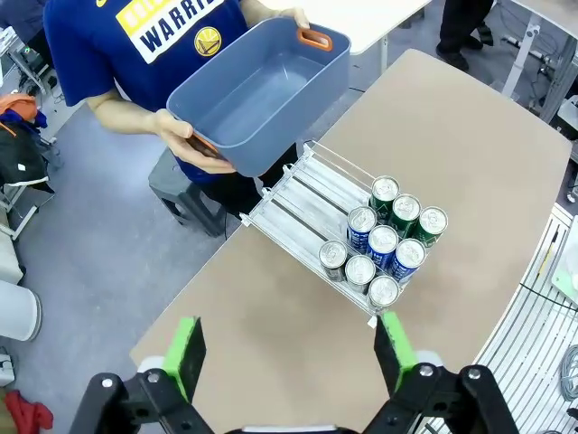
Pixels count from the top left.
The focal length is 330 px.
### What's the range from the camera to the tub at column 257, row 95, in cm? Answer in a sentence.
The z-distance from the camera to the tub at column 257, row 95 is 58.4 centimetres.

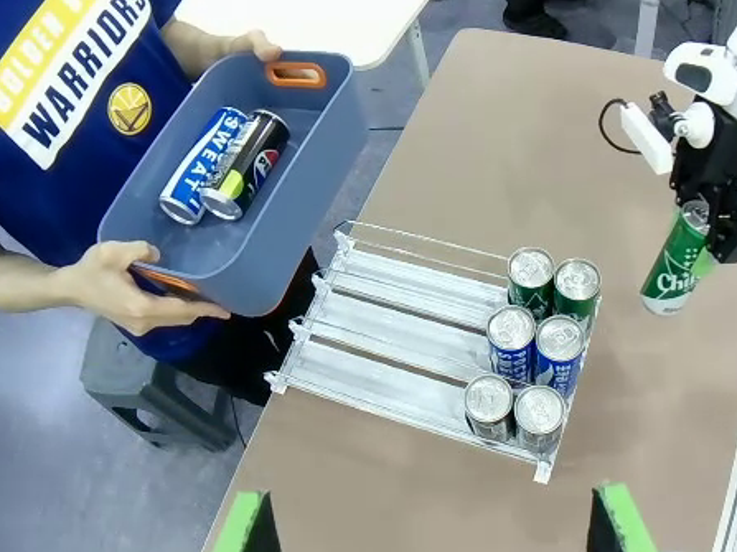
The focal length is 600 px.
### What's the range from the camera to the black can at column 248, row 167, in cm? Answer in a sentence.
The z-distance from the camera to the black can at column 248, row 167 is 59.4 centimetres.

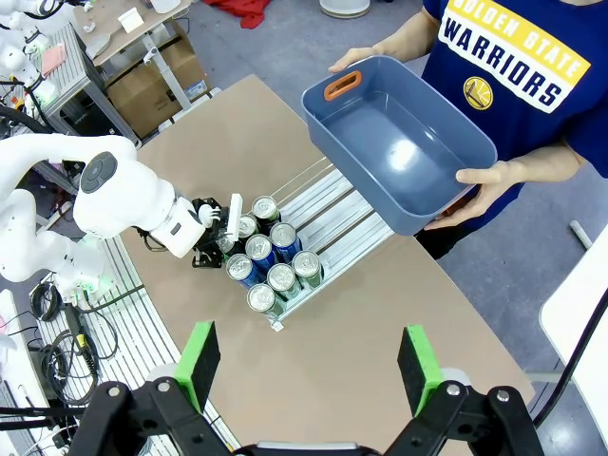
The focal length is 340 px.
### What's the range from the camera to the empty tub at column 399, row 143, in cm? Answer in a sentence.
The z-distance from the camera to the empty tub at column 399, row 143 is 57.0 centimetres.

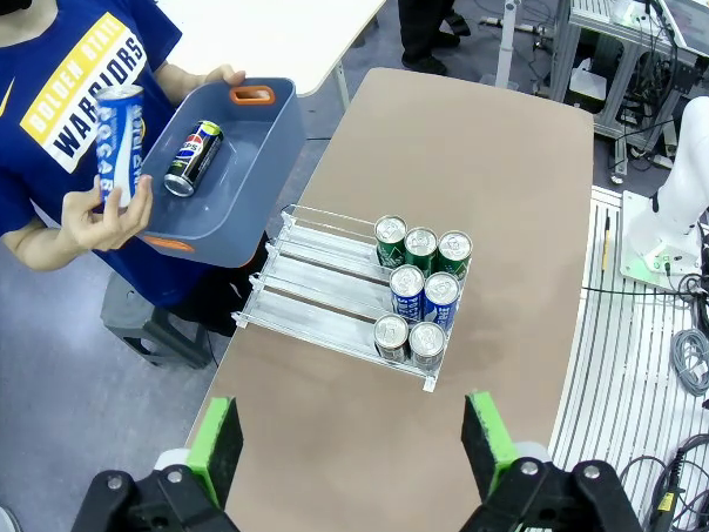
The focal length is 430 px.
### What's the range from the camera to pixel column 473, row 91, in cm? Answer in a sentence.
The z-distance from the camera to pixel column 473, row 91 is 97.0 centimetres.

